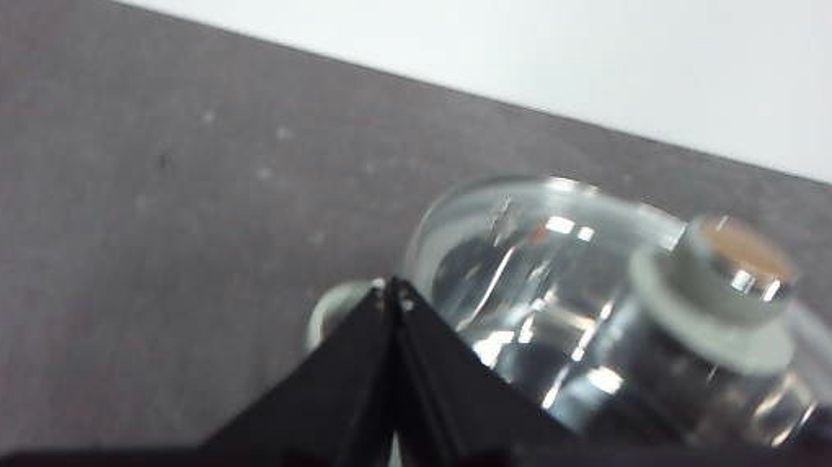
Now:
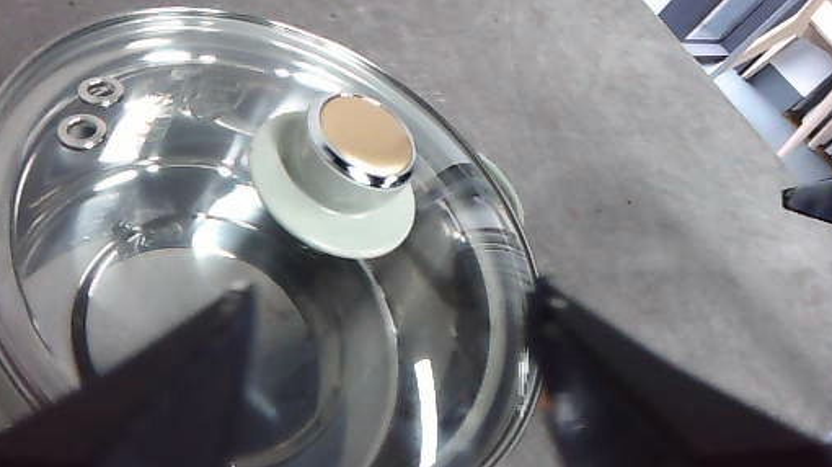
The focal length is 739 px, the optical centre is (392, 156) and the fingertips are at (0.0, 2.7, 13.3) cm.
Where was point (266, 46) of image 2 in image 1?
[633, 227]
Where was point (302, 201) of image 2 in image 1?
[685, 306]
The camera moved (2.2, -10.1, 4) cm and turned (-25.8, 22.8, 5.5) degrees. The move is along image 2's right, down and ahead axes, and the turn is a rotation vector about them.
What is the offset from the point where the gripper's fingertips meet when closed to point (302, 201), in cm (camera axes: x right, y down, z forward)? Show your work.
Same point in image 1: (685, 306)
Lens distortion: small
With the camera's turn undone = (685, 306) rotated by (25.8, -22.8, -5.5) degrees = (371, -49)
Shift in y = -49 - 201 = -250 px
Pixels from centre = -49 - 156 = -205 px
Depth = (focal length * move down - pixels from centre * move ahead) / shift = (739 * (-10.1) - (-205) * 4) / (-250) = (-7463.9 - (-820)) / (-250) = -6643.9 / (-250) = 26.6 cm
Right of the camera = (x - centre x) * depth / focal length = (302 - 392) * 26.6 / 739 = -3.2 cm
Down from the camera = (y - centre y) * depth / focal length = (201 - 156) * 26.6 / 739 = 1.6 cm
From the fingertips = (right, down, depth) - fingertips = (-3.2, 1.6, 26.6) - (0.0, 2.7, 13.3) = (-3.2, -1.1, 13.3) cm
Is that point where the fingertips would close? no
